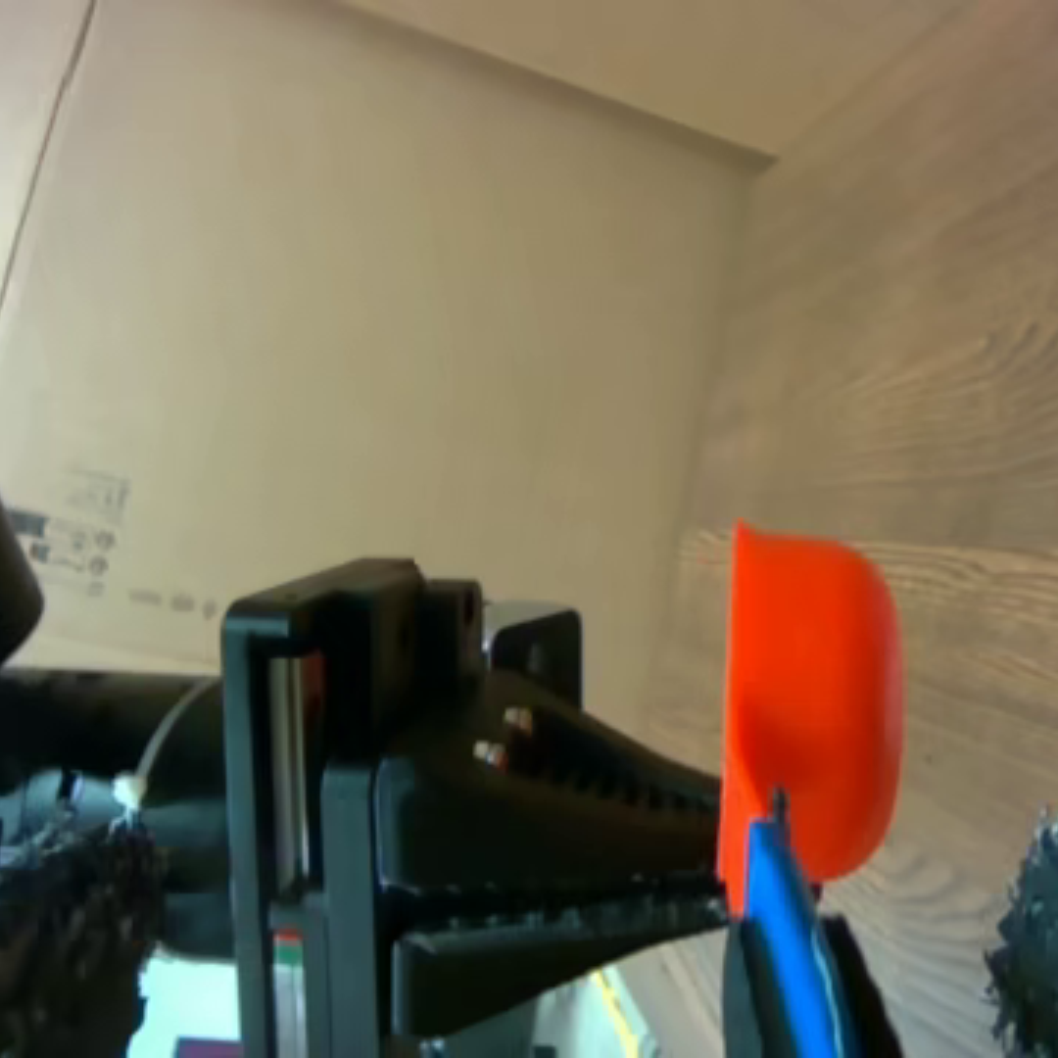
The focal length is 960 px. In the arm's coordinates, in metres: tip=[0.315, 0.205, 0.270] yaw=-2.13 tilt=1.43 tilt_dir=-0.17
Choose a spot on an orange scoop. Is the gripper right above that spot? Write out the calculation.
Orange scoop: at (815, 656)
Spot straight below the gripper: right of the picture
Gap right in the picture ≈ -0.019 m
Gap up in the picture ≈ 0.048 m
Picture right, in the arm's axes = (cos(yaw), sin(yaw)) = (cos(-2.13), sin(-2.13)) = (-0.531, -0.848)
Picture up, in the arm's axes = (-sin(yaw), cos(yaw)) = (0.848, -0.531)
Move = gap right × picture right + gap up × picture up = -0.019 × (-0.531, -0.848) + 0.048 × (0.848, -0.531) = (0.051, -0.009) m
Goal = tip + move = (0.315, 0.205) + (0.051, -0.009) = (0.366, 0.196) m
Length of the move = √(0.051² + (-0.009)²) = 0.052 m
Lined up (within 0.02 m)? 0.052 ≥ 0.02, so no
